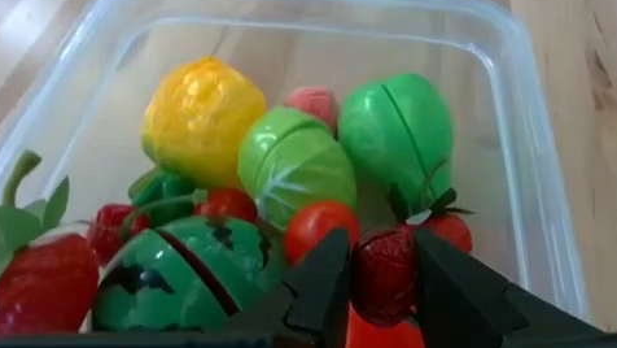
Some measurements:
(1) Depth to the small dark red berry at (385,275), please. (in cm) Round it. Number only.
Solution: 9
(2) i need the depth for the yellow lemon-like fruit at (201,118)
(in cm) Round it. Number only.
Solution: 17
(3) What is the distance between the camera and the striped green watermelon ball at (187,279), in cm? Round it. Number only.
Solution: 12
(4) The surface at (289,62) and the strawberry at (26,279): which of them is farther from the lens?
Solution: surface at (289,62)
